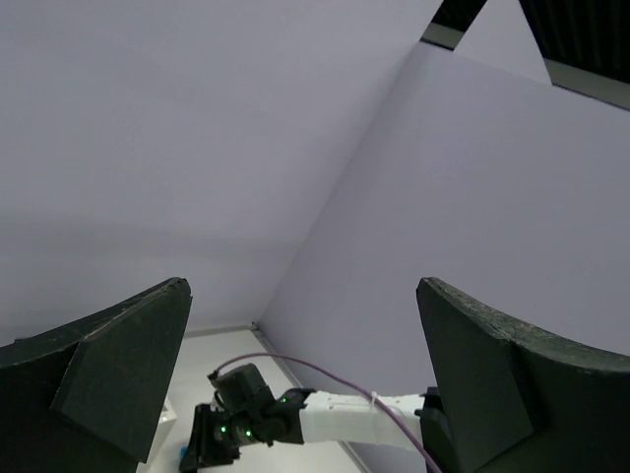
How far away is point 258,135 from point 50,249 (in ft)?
1.48

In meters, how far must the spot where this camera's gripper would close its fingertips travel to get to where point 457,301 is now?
0.06

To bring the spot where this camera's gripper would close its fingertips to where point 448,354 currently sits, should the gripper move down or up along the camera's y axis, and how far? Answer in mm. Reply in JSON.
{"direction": "down", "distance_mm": 18}

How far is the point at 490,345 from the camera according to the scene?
3.46 inches

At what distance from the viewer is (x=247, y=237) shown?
0.99 meters

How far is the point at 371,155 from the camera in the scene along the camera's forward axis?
3.394 feet

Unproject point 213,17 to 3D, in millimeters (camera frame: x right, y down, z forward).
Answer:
(-174, -373, 633)

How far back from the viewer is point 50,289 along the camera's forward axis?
72.3 cm

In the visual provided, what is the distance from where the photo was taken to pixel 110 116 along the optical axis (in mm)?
620

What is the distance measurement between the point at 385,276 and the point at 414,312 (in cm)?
11.8

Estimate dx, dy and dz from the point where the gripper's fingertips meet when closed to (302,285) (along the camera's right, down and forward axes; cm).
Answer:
(-4.0, 11.3, 100.4)

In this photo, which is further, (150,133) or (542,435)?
(150,133)

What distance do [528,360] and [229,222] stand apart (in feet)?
2.92

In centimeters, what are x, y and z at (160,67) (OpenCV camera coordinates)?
(-25.7, -28.6, 62.6)

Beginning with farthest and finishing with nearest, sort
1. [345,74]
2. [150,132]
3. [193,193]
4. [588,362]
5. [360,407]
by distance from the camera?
[345,74]
[193,193]
[150,132]
[360,407]
[588,362]

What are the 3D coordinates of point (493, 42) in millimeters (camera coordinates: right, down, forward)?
(472, -534, 1023)

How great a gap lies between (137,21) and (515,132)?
28.93 inches

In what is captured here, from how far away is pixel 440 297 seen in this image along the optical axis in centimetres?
12.4

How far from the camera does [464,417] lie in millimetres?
105

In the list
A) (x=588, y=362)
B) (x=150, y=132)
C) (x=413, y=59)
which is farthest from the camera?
(x=413, y=59)

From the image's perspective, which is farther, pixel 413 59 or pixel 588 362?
pixel 413 59

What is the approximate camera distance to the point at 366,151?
41.14 inches

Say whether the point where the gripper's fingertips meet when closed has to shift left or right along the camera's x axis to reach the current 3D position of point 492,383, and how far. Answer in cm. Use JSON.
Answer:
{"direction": "right", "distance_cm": 4.6}

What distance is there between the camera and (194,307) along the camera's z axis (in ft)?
3.34

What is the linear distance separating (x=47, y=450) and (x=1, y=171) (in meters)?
0.66

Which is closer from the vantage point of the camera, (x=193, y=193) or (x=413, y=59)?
(x=193, y=193)

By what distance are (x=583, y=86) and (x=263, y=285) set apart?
423.5cm
